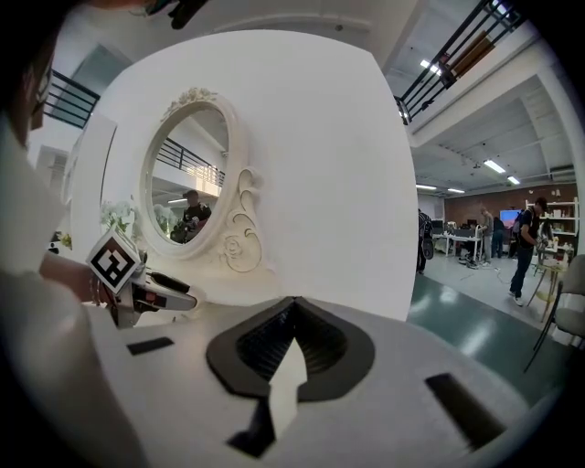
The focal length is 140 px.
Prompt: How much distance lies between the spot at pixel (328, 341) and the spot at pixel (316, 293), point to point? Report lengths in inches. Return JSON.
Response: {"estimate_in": 15.7}

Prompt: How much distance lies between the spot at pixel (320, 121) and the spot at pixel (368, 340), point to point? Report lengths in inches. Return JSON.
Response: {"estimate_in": 22.2}

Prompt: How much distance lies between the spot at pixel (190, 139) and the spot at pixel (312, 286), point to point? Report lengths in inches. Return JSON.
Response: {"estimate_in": 28.9}

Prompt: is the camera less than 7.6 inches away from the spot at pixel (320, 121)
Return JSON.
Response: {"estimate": false}

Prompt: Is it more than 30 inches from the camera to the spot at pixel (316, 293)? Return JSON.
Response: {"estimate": false}

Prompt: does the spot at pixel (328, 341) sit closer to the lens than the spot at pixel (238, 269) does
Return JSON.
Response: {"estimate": true}

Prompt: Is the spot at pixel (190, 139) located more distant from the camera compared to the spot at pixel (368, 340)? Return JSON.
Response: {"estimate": true}

